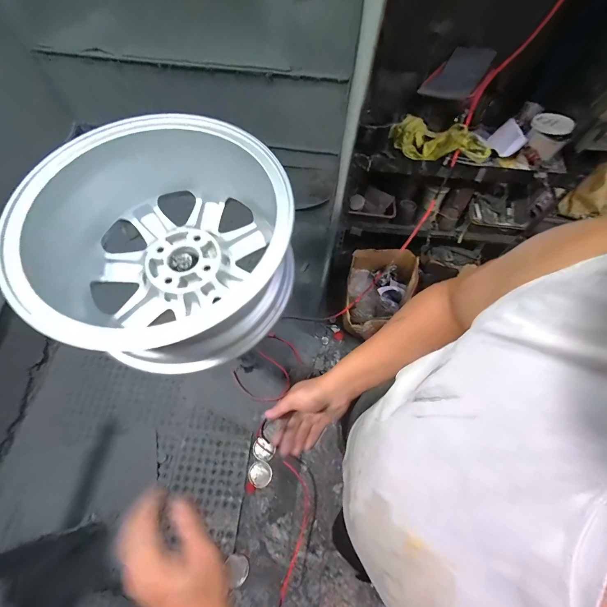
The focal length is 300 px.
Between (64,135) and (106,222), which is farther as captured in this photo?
(64,135)

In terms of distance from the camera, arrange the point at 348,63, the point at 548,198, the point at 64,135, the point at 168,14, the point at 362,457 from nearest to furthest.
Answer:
the point at 362,457, the point at 348,63, the point at 168,14, the point at 64,135, the point at 548,198

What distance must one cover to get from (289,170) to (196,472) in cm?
153.1

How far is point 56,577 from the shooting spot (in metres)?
1.140

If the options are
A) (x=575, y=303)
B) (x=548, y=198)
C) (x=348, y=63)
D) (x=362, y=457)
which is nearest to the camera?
(x=575, y=303)

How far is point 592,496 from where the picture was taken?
14.9cm

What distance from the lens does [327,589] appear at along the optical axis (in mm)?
1148

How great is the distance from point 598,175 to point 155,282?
88.29 inches

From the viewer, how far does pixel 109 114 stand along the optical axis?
1.504 meters

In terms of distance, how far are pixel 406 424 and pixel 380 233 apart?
1187mm

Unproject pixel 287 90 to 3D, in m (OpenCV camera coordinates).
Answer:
(-0.066, -0.880, 1.252)

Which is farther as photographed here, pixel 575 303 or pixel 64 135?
pixel 64 135

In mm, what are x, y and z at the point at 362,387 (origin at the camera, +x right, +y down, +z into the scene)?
(93, 132, 475)

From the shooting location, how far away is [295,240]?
1933mm

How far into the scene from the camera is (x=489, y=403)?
0.716 ft

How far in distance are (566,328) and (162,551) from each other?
0.395 meters

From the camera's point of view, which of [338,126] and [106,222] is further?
[338,126]

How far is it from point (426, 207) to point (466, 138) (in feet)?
0.934

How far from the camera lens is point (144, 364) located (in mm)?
508

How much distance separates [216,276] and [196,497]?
44.79 inches

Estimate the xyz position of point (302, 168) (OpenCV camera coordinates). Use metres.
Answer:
(-0.003, -0.707, 1.583)

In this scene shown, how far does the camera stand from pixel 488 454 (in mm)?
212

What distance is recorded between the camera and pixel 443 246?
5.283ft
